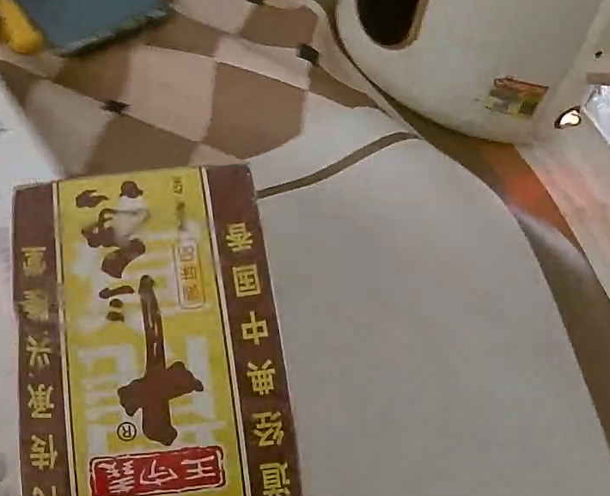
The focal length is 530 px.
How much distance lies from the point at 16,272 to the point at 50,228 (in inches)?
0.51

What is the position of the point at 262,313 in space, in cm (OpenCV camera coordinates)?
(-0.9, 1.4, 11.3)

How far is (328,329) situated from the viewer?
0.707 feet

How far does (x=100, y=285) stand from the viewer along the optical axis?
107 mm

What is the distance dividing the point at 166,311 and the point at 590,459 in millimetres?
199

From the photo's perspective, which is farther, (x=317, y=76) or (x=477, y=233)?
(x=317, y=76)

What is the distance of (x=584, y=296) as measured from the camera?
0.787 feet

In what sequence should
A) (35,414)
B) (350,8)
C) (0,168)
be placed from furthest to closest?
(350,8)
(0,168)
(35,414)

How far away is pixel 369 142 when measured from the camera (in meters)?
0.263

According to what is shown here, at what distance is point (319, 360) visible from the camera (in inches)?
8.20

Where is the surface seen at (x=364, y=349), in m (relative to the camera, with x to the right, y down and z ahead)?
(0.025, 0.040, 0.213)

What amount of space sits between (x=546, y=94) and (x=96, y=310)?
249mm

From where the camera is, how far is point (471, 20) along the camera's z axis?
0.746 ft

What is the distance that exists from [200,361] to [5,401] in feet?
0.429

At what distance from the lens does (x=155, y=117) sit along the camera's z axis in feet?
0.877

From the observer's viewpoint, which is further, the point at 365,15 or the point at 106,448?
the point at 365,15

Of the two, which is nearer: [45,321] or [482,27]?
[45,321]

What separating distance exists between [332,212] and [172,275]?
140 millimetres

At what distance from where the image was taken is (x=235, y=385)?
10.5 cm

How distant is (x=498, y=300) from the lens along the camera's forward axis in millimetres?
231

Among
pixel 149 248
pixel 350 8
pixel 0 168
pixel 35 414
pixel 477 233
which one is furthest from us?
pixel 350 8

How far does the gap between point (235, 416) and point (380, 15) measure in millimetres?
235

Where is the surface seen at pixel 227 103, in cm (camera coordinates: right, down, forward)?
(-3.7, -7.6, 27.2)
